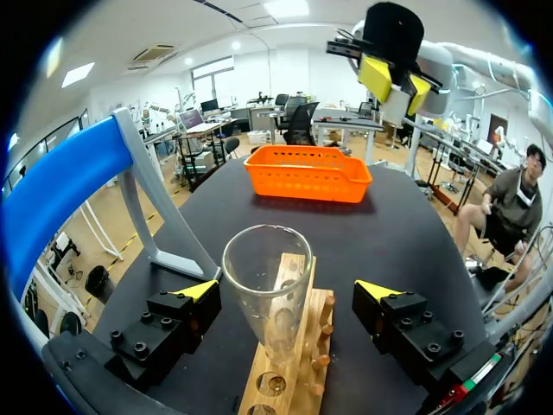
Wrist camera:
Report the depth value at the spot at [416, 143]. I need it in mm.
around 1727 mm
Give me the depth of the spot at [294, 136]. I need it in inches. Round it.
around 53 in
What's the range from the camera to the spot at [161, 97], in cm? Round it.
around 340 cm
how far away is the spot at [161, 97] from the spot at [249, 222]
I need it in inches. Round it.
around 222 in
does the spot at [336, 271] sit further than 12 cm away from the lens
yes
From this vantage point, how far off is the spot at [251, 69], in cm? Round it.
around 387 cm
